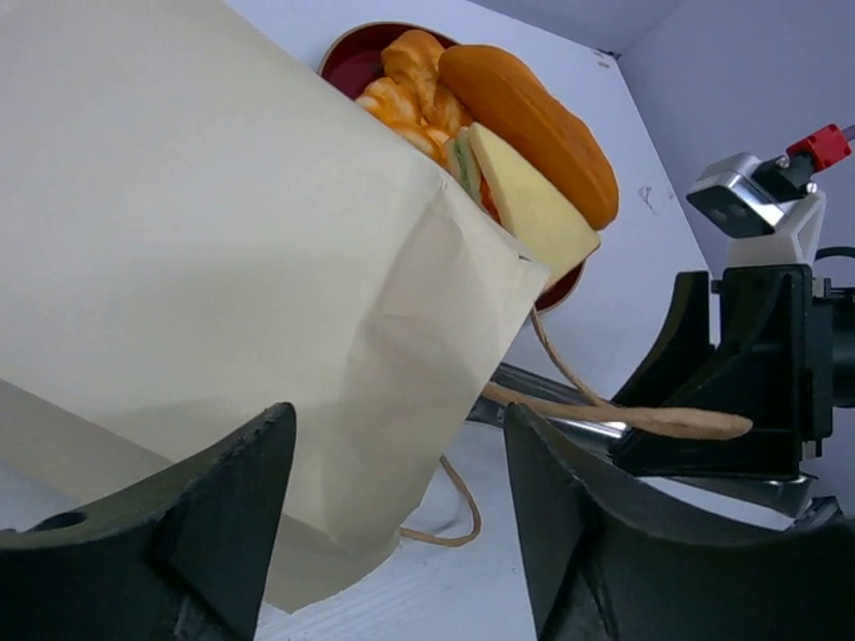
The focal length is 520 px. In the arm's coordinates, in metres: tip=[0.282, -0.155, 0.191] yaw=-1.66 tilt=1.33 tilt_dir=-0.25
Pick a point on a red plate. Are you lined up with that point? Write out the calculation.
Red plate: pixel (352, 66)
Spot straight below the gripper: (241, 488)
Offset right in the picture ~ 0.036 m
Offset up in the picture ~ 0.353 m
Picture right, in the arm's axes = (cos(yaw), sin(yaw)) = (cos(-1.66), sin(-1.66)) = (-0.089, -0.996)
Picture up, in the arm's axes = (-sin(yaw), cos(yaw)) = (0.996, -0.089)
Move = offset right * picture right + offset up * picture up = 0.036 * (-0.089, -0.996) + 0.353 * (0.996, -0.089) = (0.348, -0.067) m
Target = tip + move = (0.282, -0.155) + (0.348, -0.067) = (0.630, -0.222) m
Distance to move = sqrt(0.348**2 + (-0.067)**2) = 0.354 m
Lined up (within 0.02 m)? 0.354 >= 0.02, so no
